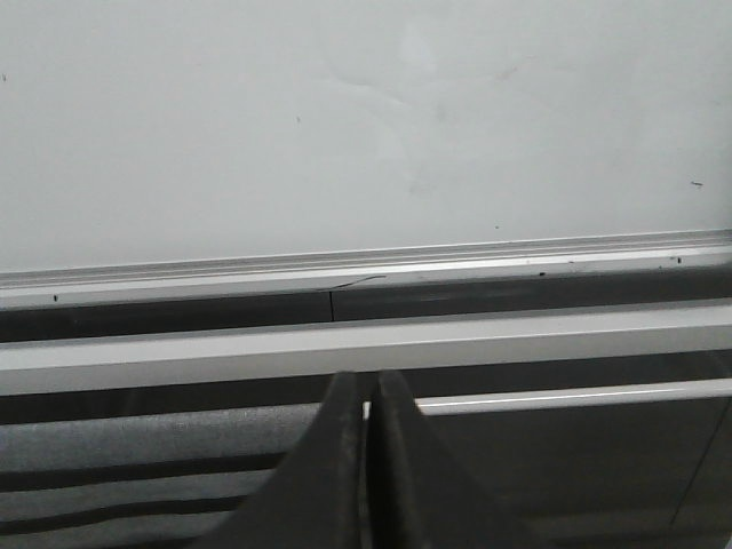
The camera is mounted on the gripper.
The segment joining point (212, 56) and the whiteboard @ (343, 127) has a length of 5.4 centimeters.
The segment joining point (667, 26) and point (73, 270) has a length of 25.5 centimeters.
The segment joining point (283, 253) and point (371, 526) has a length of 16.0 centimeters.
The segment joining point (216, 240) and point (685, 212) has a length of 20.1 centimeters.
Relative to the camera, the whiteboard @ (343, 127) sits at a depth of 22.0 centimeters.
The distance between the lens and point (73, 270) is 24.7 centimeters.
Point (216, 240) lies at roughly 24.3 centimeters from the camera.
